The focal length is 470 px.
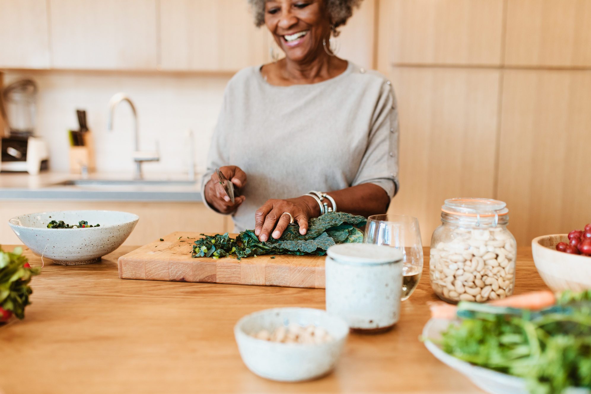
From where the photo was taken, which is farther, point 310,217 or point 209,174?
point 209,174

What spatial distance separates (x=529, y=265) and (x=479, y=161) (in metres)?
1.53

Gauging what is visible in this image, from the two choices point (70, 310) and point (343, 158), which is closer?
point (70, 310)

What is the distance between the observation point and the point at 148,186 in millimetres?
2467

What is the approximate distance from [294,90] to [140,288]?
3.10ft

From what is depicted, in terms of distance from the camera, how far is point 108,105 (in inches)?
114

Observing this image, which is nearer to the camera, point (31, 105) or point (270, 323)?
point (270, 323)

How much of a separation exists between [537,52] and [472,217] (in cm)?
211

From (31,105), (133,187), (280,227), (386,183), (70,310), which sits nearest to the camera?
(70,310)

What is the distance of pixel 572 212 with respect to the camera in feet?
8.73

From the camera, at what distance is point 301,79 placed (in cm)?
170

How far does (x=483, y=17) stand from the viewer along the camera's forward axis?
2.47 m

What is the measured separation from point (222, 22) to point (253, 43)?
198 mm

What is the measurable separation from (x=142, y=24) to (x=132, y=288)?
6.56 feet

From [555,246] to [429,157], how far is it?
1695 millimetres

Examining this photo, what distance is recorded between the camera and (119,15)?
100 inches

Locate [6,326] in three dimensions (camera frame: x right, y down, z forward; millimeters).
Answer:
(-474, 212, 777)

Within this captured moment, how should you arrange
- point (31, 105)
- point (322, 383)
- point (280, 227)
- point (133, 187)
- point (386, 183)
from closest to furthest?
point (322, 383)
point (280, 227)
point (386, 183)
point (133, 187)
point (31, 105)

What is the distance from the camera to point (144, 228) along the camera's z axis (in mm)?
2299

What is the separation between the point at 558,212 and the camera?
8.71ft

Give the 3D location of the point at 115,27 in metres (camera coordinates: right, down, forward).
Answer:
(-0.97, -0.92, 2.55)

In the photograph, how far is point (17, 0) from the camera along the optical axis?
99.9 inches

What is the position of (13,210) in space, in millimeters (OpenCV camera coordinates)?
(-1358, 66, 2283)
